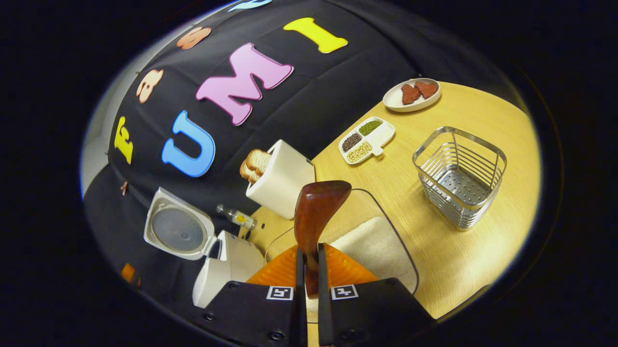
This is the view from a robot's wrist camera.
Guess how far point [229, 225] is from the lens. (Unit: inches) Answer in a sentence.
The depth of point [229, 225] is 31.0 inches.
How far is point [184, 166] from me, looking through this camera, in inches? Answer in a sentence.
The camera is separated from point [184, 166] by 23.2 inches.
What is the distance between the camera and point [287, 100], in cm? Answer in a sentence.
The camera sees point [287, 100] at a depth of 53.8 centimetres.
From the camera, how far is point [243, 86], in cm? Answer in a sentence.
Point [243, 86] appears at a camera distance of 47.8 centimetres.
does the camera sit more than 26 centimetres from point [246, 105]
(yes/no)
yes
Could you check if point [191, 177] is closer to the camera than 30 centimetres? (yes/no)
no
